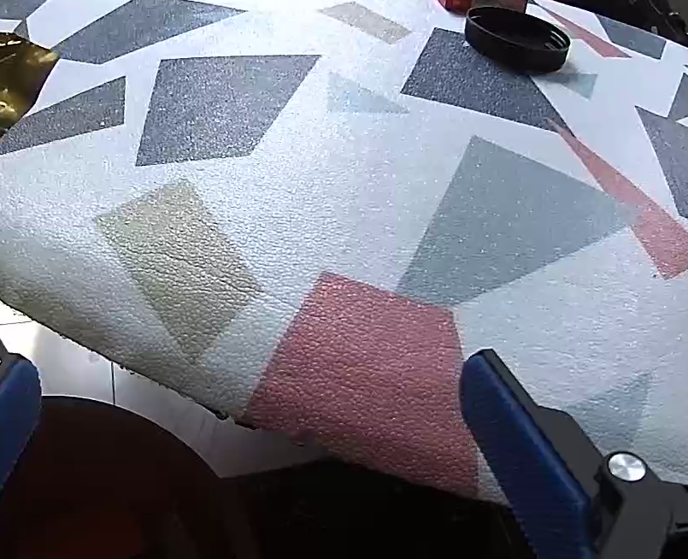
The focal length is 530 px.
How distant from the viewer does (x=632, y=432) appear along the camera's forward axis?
0.177 metres

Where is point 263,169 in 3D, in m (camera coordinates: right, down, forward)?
(-0.040, -0.055, 0.256)

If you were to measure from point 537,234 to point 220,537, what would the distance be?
0.811ft

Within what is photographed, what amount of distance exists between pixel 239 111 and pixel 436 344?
18.0 cm

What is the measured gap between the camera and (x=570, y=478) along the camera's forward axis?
0.079 metres

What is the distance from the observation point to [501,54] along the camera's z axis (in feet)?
1.229

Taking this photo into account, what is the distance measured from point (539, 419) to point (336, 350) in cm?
10.5

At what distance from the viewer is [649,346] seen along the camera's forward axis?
205mm

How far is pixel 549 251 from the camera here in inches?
9.35

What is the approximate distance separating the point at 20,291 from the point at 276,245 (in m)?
0.114

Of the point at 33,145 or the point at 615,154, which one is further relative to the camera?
the point at 615,154

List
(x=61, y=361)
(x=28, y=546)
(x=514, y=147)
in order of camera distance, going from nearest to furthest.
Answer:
(x=514, y=147)
(x=28, y=546)
(x=61, y=361)

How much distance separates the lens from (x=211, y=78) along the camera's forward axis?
31.4 cm

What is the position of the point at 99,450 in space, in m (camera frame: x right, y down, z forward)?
(-0.168, 0.127, 0.334)

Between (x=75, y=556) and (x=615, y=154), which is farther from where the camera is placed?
(x=75, y=556)

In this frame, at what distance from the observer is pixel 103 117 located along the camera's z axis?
0.899 feet

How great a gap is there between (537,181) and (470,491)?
17.3 centimetres

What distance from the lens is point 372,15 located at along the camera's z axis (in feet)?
1.378

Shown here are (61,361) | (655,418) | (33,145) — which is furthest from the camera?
(61,361)

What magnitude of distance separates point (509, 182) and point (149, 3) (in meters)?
0.352

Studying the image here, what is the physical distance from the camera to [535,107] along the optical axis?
33.4 centimetres

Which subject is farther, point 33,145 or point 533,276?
point 33,145

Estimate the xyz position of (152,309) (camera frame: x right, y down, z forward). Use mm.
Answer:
(-73, 13, 194)
